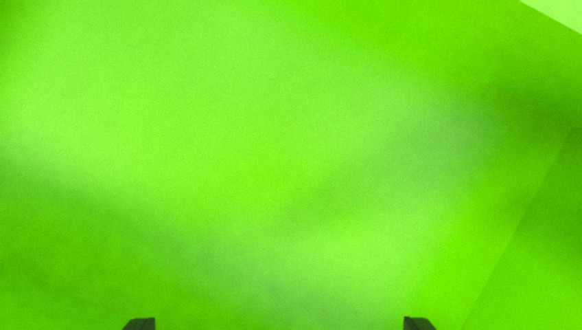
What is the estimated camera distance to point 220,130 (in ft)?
0.480

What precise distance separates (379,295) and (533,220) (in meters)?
0.062

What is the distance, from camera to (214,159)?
14.8 cm

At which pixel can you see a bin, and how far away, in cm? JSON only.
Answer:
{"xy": [291, 164], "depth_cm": 14.9}

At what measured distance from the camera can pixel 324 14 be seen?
143 mm

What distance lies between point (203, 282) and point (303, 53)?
0.300 ft

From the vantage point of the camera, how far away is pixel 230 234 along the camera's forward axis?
0.151m

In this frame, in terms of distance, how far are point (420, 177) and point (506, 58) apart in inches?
1.98

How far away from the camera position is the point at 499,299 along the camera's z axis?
14.5cm

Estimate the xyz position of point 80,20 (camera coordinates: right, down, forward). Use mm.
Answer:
(-73, -50, 141)

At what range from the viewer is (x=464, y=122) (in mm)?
149

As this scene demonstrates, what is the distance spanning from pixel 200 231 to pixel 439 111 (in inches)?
3.87

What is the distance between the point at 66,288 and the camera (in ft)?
0.496

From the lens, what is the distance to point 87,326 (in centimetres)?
13.9

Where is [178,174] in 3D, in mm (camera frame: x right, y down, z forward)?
(-41, 3, 148)
